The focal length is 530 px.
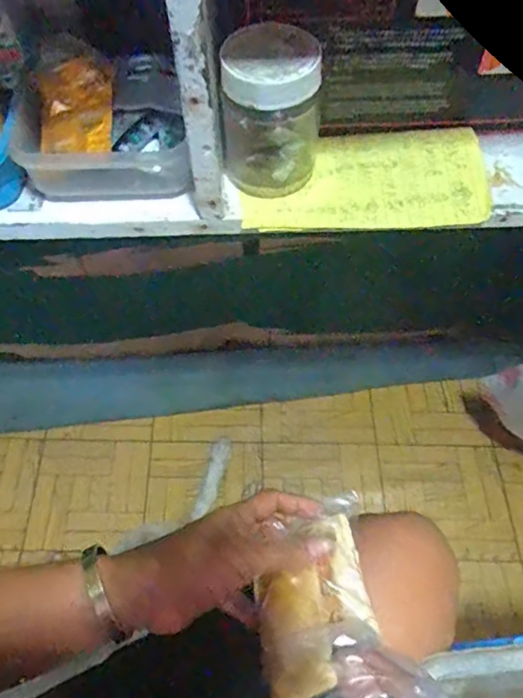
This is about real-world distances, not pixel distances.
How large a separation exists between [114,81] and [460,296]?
81.0 centimetres

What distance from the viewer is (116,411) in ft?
3.729

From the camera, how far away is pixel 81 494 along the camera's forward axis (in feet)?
3.162

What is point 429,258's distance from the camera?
3.373 ft

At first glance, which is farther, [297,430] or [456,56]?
[297,430]

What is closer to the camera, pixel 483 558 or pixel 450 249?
pixel 483 558

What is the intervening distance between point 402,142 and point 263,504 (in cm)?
32.4

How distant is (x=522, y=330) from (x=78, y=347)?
87.3 centimetres

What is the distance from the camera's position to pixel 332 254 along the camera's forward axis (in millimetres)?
1036

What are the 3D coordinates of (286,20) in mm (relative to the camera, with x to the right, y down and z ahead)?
(18, -233, 373)

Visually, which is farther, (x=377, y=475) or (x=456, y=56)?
(x=377, y=475)

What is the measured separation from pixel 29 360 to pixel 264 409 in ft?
1.588

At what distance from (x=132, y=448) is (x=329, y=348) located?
0.442m

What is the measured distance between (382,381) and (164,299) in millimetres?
479

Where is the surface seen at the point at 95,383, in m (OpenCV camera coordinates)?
(-0.350, 0.072, 1.108)

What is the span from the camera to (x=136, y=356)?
108.9 cm

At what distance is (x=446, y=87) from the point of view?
42.6cm

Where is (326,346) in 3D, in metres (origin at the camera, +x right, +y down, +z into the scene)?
(0.136, -0.005, 1.095)

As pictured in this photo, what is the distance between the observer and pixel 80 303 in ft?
3.171

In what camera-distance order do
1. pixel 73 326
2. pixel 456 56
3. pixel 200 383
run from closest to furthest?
pixel 456 56, pixel 73 326, pixel 200 383

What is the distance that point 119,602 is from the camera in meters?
0.304

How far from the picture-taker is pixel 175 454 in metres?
0.994

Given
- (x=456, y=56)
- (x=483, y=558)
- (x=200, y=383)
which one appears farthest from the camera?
(x=200, y=383)
